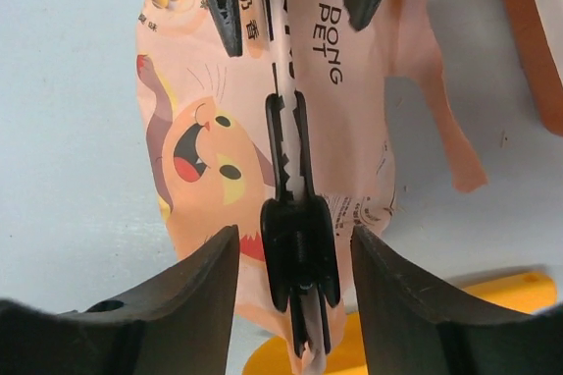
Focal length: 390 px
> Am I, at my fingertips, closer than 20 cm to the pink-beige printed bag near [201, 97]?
yes
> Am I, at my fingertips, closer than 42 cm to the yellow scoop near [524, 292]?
yes
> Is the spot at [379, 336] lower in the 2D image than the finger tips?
yes
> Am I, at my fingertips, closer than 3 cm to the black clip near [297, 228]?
yes
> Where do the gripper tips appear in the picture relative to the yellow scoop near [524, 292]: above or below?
above
